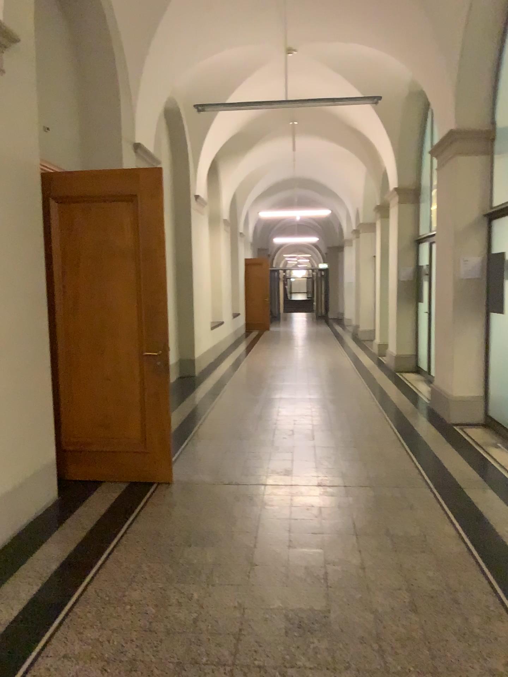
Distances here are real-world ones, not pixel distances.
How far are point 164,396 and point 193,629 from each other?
2.02 metres

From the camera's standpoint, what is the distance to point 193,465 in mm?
4699

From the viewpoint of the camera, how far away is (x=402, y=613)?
2.58m

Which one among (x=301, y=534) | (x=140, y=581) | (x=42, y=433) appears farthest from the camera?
(x=42, y=433)

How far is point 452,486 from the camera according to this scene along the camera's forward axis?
13.5ft

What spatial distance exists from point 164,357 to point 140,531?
4.35ft

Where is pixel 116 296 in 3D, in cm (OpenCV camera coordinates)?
(-104, -30, 425)

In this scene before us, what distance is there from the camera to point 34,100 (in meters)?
3.65

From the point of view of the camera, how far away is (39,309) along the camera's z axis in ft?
12.3

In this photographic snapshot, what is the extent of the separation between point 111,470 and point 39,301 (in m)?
1.44

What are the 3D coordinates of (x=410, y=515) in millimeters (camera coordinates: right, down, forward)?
(1002, 1159, 3645)

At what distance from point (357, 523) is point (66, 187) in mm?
3154

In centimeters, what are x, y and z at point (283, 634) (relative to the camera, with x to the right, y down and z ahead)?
(12, 129, 244)

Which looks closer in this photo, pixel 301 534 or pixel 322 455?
pixel 301 534

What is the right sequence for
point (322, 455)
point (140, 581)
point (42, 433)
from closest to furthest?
point (140, 581) → point (42, 433) → point (322, 455)

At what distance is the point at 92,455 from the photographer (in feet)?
14.4

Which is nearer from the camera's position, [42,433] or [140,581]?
[140,581]

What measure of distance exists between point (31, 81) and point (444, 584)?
3779mm

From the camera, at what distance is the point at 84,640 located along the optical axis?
2.41 meters

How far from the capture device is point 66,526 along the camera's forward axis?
11.6 ft

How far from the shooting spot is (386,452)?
4.86 m

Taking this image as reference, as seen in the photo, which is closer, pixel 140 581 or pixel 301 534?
pixel 140 581

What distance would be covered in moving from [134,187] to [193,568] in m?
2.64
